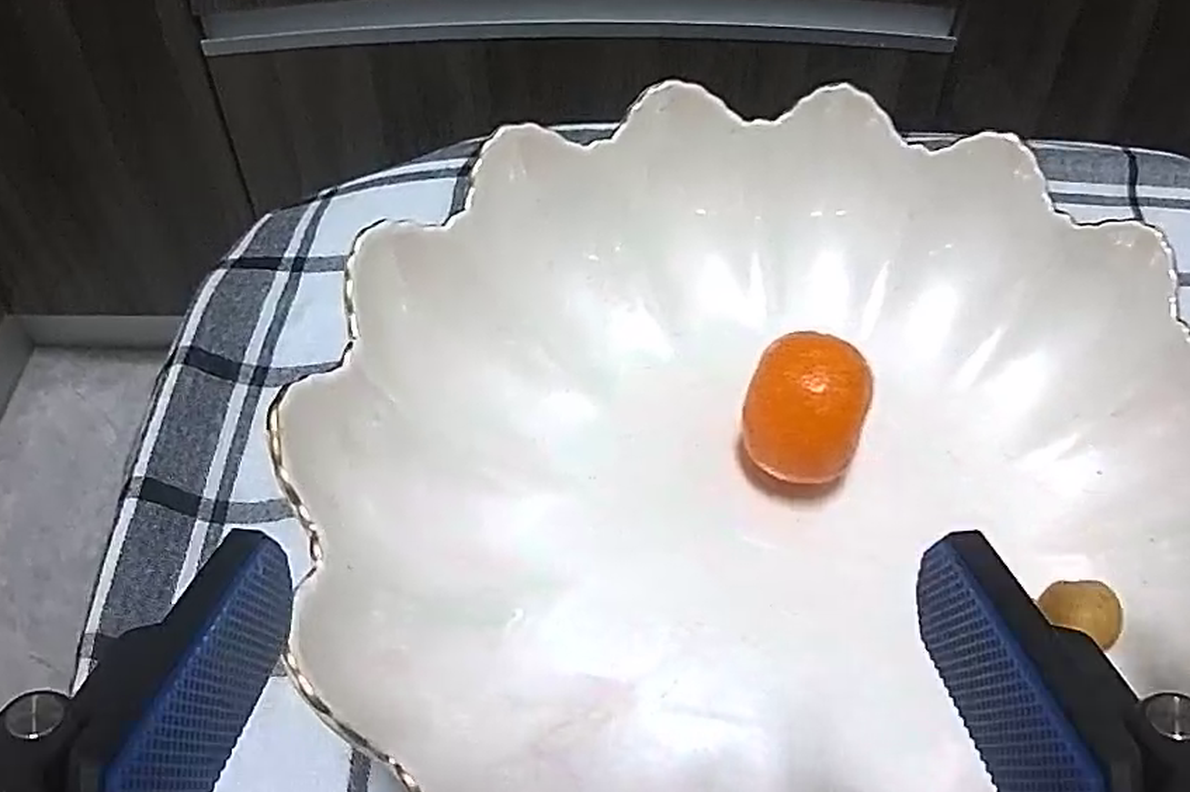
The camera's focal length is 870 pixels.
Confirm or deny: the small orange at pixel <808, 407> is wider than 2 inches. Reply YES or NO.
NO
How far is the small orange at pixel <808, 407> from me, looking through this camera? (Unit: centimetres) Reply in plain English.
The camera sees the small orange at pixel <808, 407> at a depth of 23.5 centimetres.
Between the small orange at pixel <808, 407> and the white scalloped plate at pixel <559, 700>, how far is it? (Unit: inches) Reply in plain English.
In the real scene, the white scalloped plate at pixel <559, 700> and the small orange at pixel <808, 407> are separated by 4.1 inches, point to point.
